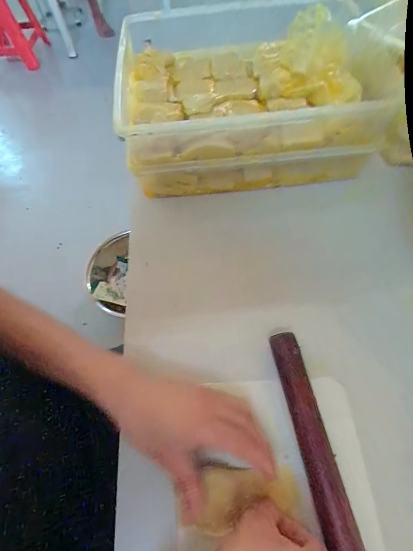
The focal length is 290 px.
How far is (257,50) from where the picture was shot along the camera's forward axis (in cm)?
48.2

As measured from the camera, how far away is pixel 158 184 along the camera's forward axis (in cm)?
43.4

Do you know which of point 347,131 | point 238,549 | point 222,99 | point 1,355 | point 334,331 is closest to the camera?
point 238,549

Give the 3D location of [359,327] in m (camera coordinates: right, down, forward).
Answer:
(0.288, 0.096, 0.556)

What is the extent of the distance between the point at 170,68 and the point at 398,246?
1.582ft

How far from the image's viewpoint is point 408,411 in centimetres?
52.3

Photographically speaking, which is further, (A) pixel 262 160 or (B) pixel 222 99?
(B) pixel 222 99

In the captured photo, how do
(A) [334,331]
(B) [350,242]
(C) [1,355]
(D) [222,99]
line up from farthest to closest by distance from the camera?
1. (A) [334,331]
2. (B) [350,242]
3. (D) [222,99]
4. (C) [1,355]

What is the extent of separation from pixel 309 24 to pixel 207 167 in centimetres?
30.7

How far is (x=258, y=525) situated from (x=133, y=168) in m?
0.408

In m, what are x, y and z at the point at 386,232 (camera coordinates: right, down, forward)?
(0.294, -0.070, 0.483)

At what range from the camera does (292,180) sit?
44.8cm

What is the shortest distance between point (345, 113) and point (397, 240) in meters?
0.243

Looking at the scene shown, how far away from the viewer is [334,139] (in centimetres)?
38.5

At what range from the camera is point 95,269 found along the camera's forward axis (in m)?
1.223

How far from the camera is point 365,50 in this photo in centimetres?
40.6

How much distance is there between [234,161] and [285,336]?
0.244 m

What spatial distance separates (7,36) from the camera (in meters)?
1.622

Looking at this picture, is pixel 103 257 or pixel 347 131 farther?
pixel 103 257

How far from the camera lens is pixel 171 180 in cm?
42.7

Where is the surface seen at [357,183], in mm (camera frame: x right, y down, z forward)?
(220, -136, 431)

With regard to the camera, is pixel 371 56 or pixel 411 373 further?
pixel 411 373
